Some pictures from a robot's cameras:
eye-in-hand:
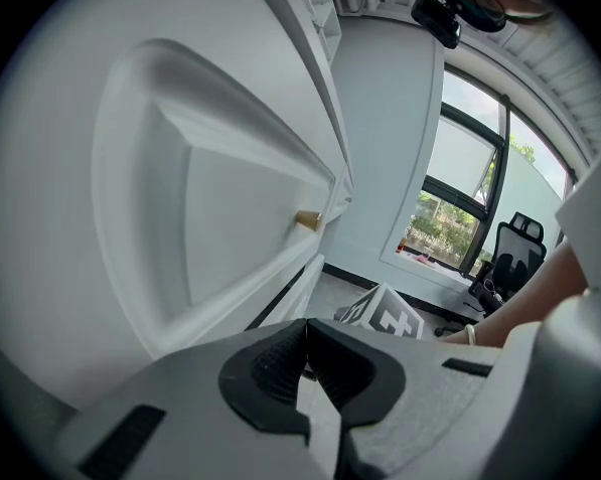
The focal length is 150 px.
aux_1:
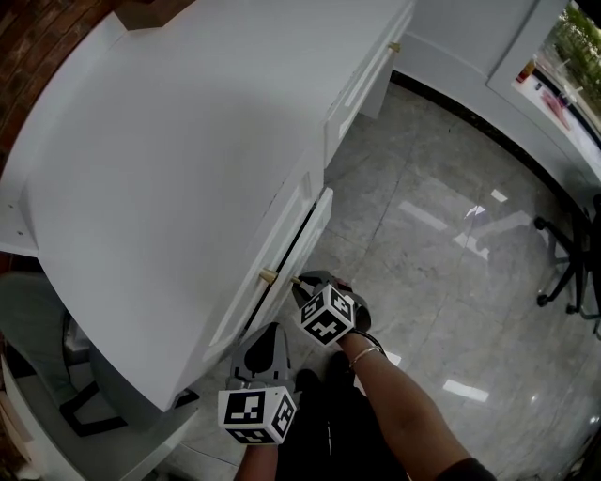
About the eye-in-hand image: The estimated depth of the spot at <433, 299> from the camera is 1030 mm.
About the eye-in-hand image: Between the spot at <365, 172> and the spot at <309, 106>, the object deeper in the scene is the spot at <365, 172>.
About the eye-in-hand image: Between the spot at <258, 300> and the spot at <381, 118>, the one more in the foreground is the spot at <258, 300>.
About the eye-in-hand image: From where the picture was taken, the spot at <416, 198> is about 958 mm away.
